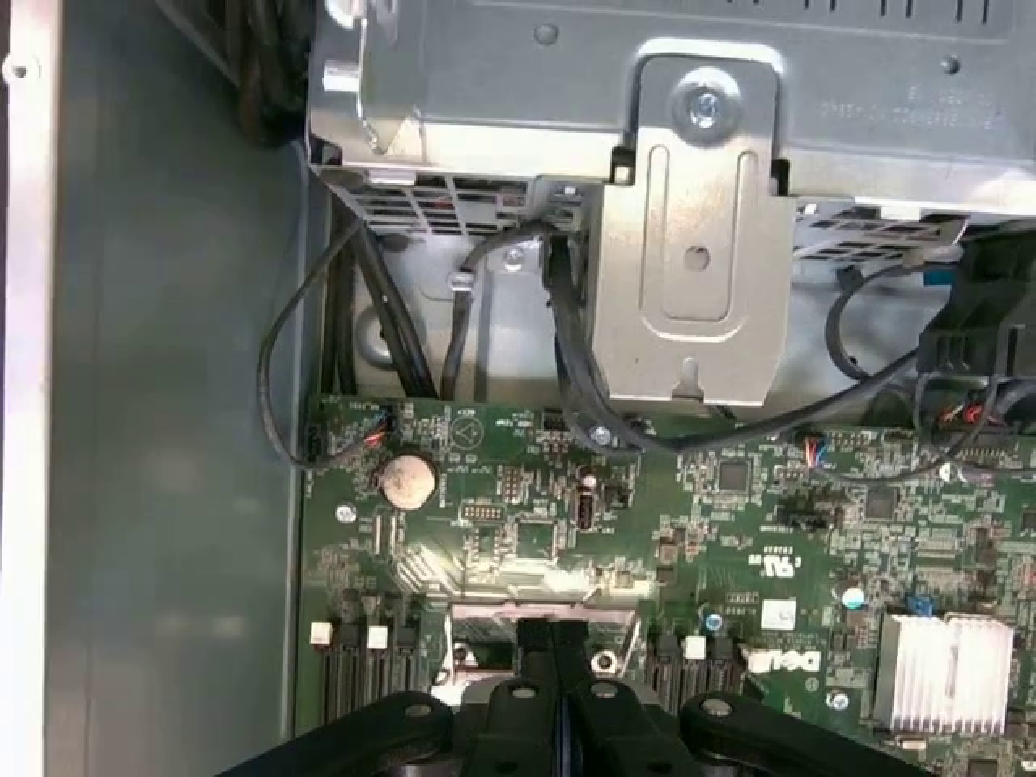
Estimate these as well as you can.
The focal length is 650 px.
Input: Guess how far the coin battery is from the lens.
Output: 9.3 in
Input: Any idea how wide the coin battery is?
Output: 0.8 in
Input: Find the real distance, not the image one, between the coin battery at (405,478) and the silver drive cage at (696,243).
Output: 5.3 in
